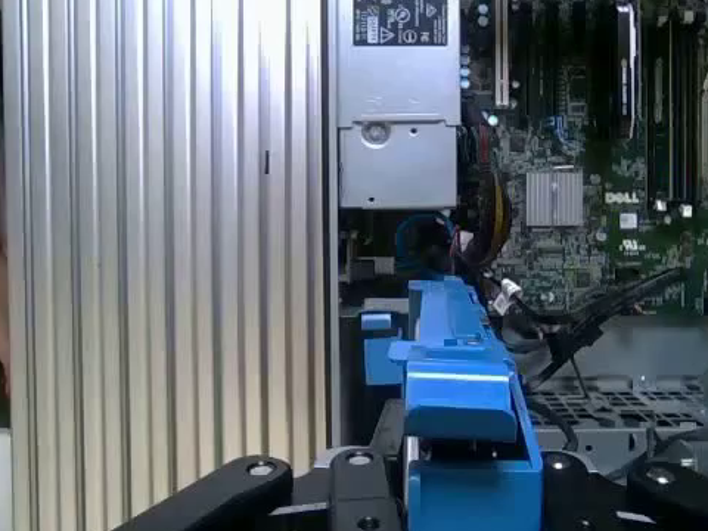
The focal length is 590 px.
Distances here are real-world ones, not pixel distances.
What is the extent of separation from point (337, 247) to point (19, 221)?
1.095ft

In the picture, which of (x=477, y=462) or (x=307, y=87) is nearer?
(x=477, y=462)

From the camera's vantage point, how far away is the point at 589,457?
37.7 cm

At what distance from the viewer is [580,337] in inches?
11.43

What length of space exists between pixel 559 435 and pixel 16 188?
469mm

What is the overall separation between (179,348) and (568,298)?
0.320 metres

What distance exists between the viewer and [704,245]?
17.10 inches

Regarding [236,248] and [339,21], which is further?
[236,248]

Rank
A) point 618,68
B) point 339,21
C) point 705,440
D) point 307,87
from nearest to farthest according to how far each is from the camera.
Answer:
point 339,21 → point 705,440 → point 618,68 → point 307,87

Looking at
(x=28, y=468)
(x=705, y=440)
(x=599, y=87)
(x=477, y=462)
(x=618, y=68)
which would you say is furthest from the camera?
(x=28, y=468)

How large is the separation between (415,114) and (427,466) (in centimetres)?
23.1

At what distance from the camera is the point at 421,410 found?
106 millimetres

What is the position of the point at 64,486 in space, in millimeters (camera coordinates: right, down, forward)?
(-244, 186, 517)

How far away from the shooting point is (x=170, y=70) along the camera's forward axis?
1.594 feet

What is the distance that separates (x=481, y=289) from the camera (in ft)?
1.252

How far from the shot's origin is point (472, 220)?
42.0cm

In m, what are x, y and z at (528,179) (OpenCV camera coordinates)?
(0.133, -0.066, 0.434)

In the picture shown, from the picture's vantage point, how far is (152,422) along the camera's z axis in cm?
50.6

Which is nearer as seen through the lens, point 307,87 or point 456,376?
point 456,376

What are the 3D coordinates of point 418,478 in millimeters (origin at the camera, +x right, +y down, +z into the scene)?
(12, 38, 105)

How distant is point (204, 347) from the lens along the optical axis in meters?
0.498

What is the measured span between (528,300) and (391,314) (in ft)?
0.557

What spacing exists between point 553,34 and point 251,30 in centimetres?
24.4
